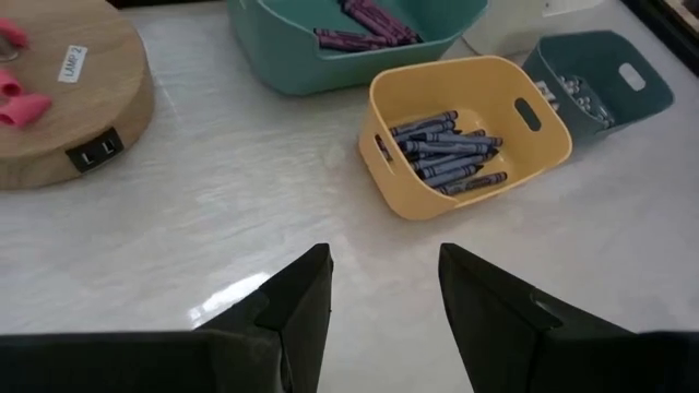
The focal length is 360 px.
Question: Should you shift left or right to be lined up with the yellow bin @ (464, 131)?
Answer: right

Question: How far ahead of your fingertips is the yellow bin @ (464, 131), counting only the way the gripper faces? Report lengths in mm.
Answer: 234 millimeters

